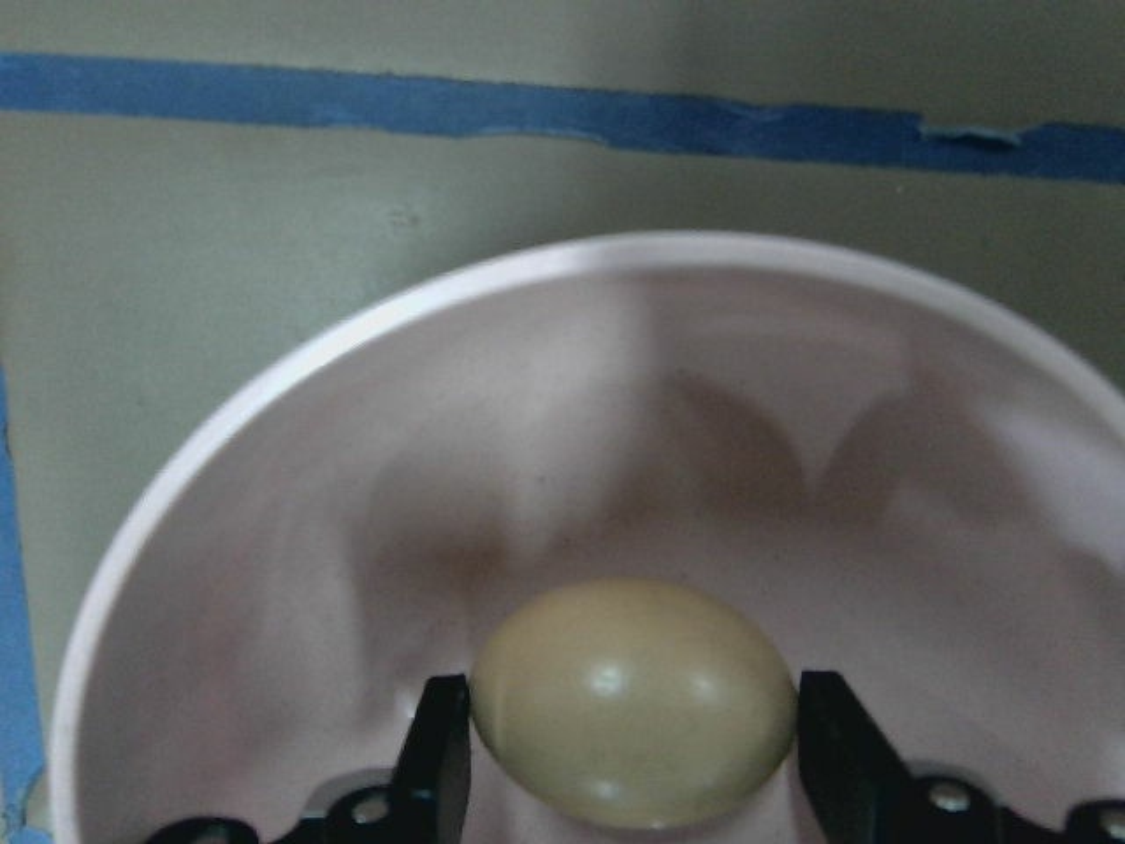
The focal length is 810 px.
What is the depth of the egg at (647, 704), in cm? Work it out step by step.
True size ≈ 5.4 cm
Endpoints: (473, 704), (795, 704)
Apparent size = 795 − 473 = 322 px
Depth = focal length × true size ÷ apparent size = 810 × 5.4 ÷ 322 = 13.6 cm
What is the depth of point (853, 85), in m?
0.15
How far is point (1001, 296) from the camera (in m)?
0.16
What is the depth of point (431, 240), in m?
0.15
